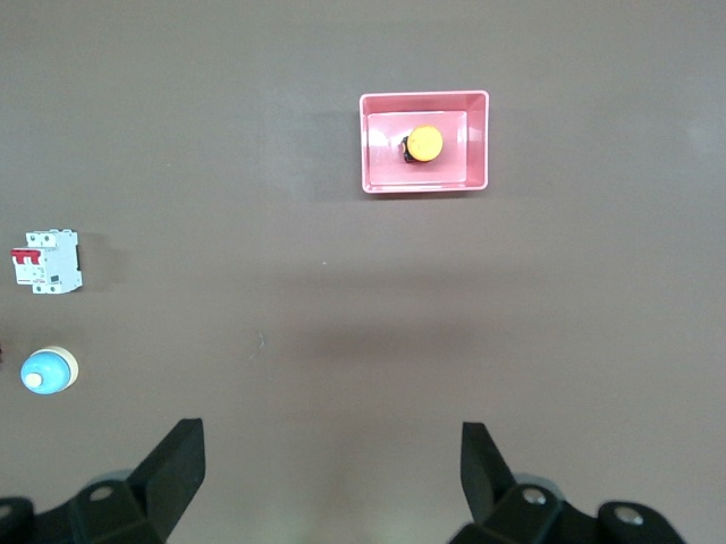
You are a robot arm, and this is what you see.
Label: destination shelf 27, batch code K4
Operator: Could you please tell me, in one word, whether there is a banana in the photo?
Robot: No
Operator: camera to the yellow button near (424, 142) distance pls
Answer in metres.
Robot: About 0.485 m.
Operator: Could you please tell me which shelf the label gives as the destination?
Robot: Shelf 27
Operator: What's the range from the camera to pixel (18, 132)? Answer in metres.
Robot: About 0.561 m.
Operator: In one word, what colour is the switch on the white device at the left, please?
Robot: Red
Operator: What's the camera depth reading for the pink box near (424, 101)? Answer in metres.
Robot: About 0.514 m.
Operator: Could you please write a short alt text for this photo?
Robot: A robot gripper faces a grey surface with a pink tray and a few small objects on it.
